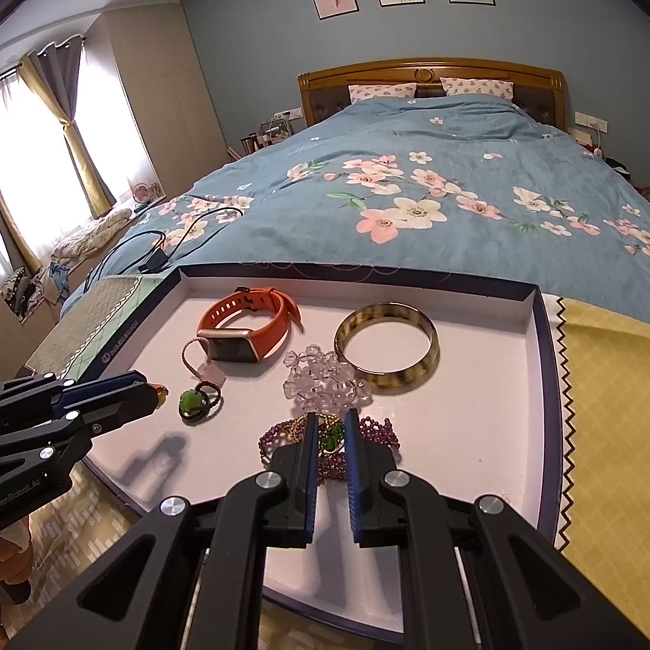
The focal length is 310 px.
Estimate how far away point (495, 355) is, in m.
0.16
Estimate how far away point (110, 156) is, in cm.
164.9
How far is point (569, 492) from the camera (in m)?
0.10
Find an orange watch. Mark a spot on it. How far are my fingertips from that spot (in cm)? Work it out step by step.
Where the fingertips would meet: at (331, 431), depth ≈ 12.9 cm
Orange watch: at (228, 344), depth ≈ 18.7 cm
Forward = object depth - fingertip depth = 18.7 - 12.9 = 5.8 cm
Right of the fingertips ≈ -6.5 cm
Down from the fingertips ≈ -3.8 cm
Straight-line distance = sqrt(forward^2 + right^2 + down^2) = sqrt(5.8^2 + (-6.5)^2 + (-3.8)^2) = 9.5 cm
